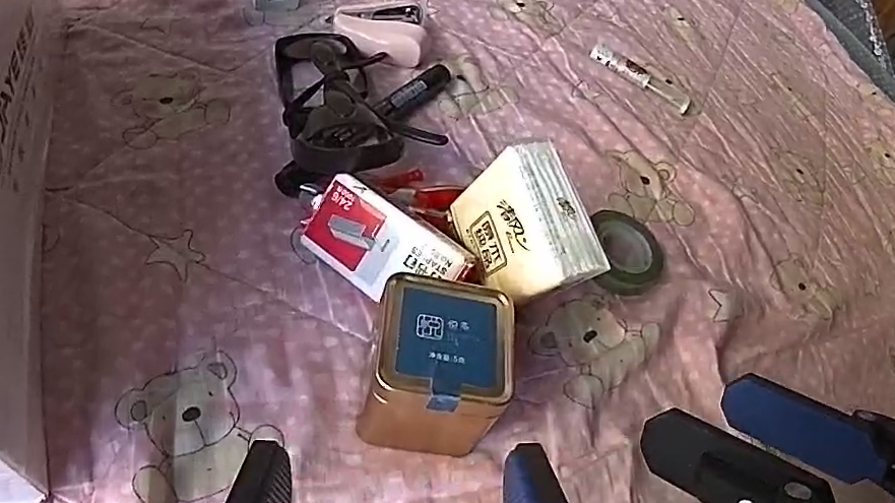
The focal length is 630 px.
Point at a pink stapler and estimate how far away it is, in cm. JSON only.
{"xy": [392, 27], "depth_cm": 35.5}
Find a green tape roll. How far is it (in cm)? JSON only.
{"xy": [635, 256], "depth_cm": 31.3}
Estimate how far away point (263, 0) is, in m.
0.374
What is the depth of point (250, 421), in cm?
23.2
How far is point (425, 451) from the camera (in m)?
0.237
